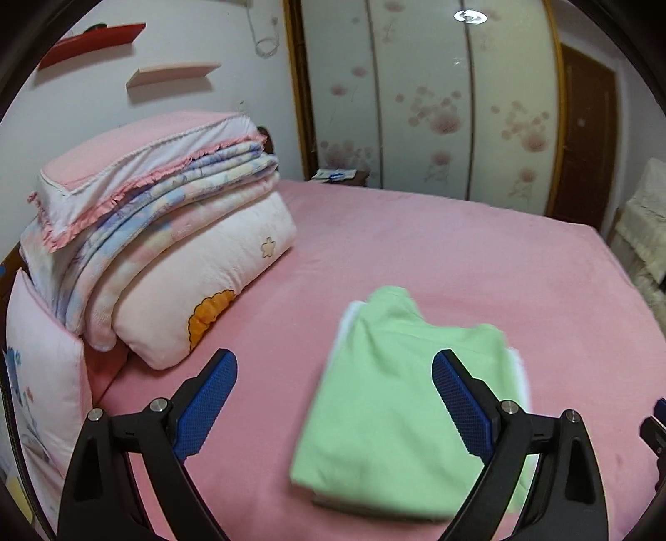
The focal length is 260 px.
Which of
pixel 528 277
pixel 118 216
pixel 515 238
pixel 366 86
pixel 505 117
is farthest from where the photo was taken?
pixel 366 86

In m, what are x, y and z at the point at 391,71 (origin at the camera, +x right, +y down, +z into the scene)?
(0.436, -1.548, 1.370)

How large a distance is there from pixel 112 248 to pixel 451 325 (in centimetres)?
77.1

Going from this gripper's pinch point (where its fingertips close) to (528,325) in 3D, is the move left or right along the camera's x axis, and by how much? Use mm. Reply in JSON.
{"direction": "right", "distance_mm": 532}

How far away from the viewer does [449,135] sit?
4.864 ft

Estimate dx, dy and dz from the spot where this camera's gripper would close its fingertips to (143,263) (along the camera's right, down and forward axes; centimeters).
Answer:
(-36.9, -7.2, 27.3)

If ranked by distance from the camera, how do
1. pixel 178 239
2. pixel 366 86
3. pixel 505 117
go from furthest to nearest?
1. pixel 366 86
2. pixel 505 117
3. pixel 178 239

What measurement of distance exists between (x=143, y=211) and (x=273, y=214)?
0.416 m

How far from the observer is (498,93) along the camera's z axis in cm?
110.5

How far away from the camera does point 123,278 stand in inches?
14.50

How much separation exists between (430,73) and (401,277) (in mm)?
1598

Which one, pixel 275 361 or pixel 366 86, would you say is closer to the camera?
pixel 275 361

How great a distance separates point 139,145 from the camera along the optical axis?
35.1 cm

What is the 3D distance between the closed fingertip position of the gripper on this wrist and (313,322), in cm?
55.2

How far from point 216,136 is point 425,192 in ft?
5.613

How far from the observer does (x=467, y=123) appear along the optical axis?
136.5cm

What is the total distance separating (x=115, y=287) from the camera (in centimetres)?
35.8

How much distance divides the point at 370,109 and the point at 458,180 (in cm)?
85.9

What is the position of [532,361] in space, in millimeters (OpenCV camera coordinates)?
(474, 187, 445)

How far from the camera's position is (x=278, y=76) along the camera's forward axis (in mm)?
1513

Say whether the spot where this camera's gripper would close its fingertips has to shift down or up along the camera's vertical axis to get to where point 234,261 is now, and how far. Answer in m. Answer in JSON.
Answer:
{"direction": "up", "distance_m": 0.087}

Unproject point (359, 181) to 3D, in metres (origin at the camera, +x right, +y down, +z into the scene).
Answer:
(0.211, -0.758, 1.817)

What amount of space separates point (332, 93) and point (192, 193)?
1.842 m

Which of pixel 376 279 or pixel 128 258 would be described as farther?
pixel 376 279

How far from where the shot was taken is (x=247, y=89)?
132.1 cm

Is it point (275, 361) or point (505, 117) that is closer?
point (275, 361)

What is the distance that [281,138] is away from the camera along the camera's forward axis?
1.773 m
